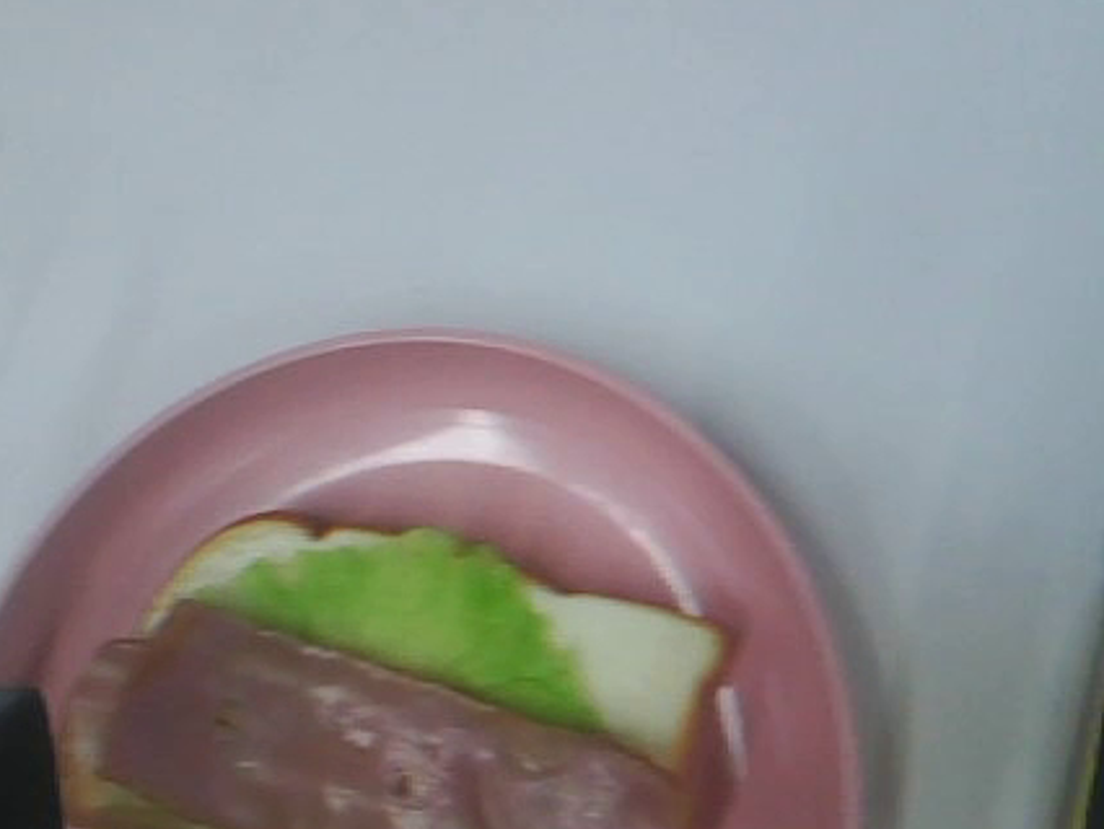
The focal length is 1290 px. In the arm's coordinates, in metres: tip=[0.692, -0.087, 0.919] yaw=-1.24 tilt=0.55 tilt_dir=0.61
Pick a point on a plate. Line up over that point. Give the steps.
Plate: at (491, 439)
Where the gripper would land: (674, 705)
Error right in the image ≈ -0.046 m
Error up in the image ≈ 0.063 m
Image right, in the arm's axes = (cos(yaw), sin(yaw)) = (cos(-1.24), sin(-1.24)) = (0.325, -0.946)
Image up, in the arm's axes = (-sin(yaw), cos(yaw)) = (0.946, 0.325)
Move = error right × image right + error up × image up = -0.046 × (0.325, -0.946) + 0.063 × (0.946, 0.325) = (0.045, 0.064) m
New position = tip + move = (0.692, -0.087) + (0.045, 0.064) = (0.737, -0.023) m
Length of the move = √(0.045² + 0.064²) = 0.078 m
Lined up before the move (within 0.02 m)? 0.078 ≥ 0.02, so no
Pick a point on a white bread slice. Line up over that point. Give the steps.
White bread slice: at (651, 659)
Where the gripper would land: (674, 705)
Error right in the image ≈ -0.005 m
Error up in the image ≈ 0.010 m
Image right, in the arm's axes = (cos(yaw), sin(yaw)) = (cos(-1.24), sin(-1.24)) = (0.325, -0.946)
Image up, in the arm's axes = (-sin(yaw), cos(yaw)) = (0.946, 0.325)
Move = error right × image right + error up × image up = -0.005 × (0.325, -0.946) + 0.010 × (0.946, 0.325) = (0.008, 0.008) m
New position = tip + move = (0.692, -0.087) + (0.008, 0.008) = (0.700, -0.079) m
Length of the move = √(0.008² + 0.008²) = 0.011 m
Lined up before the move (within 0.02 m)? 0.011 < 0.02, so yes
